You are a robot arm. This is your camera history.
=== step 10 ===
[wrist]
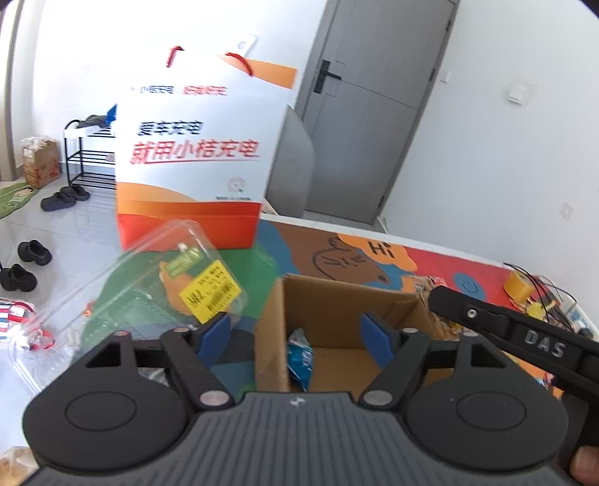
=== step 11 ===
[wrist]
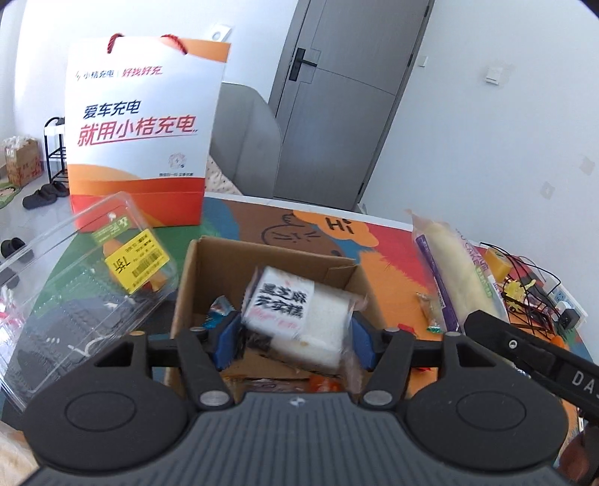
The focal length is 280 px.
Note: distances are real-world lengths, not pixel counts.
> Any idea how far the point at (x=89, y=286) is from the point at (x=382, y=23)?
207.2 cm
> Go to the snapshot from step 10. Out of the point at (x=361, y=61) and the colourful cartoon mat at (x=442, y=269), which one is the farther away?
The point at (x=361, y=61)
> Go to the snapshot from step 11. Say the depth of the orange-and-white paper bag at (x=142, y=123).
27.5 cm
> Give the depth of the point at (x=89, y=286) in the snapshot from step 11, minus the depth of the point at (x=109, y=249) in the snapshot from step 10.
-107.3 cm
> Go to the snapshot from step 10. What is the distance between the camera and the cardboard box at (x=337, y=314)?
26.8 cm
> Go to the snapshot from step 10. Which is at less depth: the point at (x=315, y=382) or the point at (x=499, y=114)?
The point at (x=315, y=382)
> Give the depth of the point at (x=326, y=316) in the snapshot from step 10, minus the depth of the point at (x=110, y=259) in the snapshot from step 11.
5.8 cm
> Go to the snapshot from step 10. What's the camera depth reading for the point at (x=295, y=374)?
23.6 cm
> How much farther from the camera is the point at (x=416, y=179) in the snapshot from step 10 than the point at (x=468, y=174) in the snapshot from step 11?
65.6 cm
